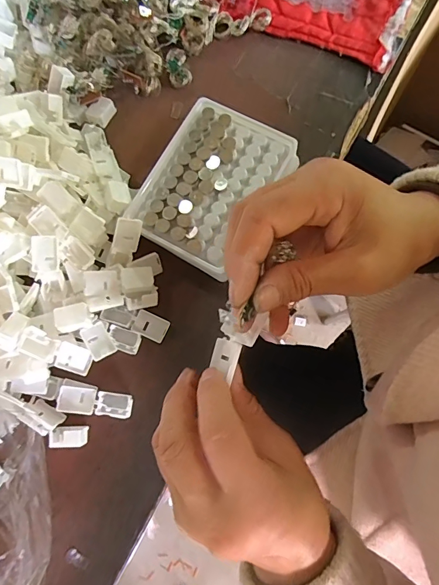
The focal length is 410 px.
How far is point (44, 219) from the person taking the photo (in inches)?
12.26

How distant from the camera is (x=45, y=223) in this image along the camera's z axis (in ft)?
1.022

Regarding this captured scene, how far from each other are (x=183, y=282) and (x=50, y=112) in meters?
0.188

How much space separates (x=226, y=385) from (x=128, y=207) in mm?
182

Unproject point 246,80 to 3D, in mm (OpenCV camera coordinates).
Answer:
(25, -202, 388)

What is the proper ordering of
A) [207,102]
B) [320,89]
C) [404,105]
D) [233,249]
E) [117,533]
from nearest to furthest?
[233,249]
[117,533]
[207,102]
[320,89]
[404,105]

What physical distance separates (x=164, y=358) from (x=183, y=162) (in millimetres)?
160

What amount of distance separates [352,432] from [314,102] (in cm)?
32.8

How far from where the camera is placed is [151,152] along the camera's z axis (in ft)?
1.229

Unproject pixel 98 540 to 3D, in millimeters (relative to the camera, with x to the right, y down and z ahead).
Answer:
(-90, 185, 304)

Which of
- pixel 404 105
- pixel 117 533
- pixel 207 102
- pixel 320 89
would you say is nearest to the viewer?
pixel 117 533

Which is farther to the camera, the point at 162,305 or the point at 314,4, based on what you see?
the point at 314,4

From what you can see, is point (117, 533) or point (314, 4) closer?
point (117, 533)

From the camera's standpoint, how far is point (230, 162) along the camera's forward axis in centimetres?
33.5

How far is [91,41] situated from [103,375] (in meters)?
0.305

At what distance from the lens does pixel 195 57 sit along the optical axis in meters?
0.392

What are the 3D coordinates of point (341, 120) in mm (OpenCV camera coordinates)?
(112, -158, 373)

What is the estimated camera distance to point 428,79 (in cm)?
93.0

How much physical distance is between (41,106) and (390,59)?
31.9cm

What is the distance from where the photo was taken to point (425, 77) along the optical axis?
3.055 feet

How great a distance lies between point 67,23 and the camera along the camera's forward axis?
0.367m

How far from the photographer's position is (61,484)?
0.315 m
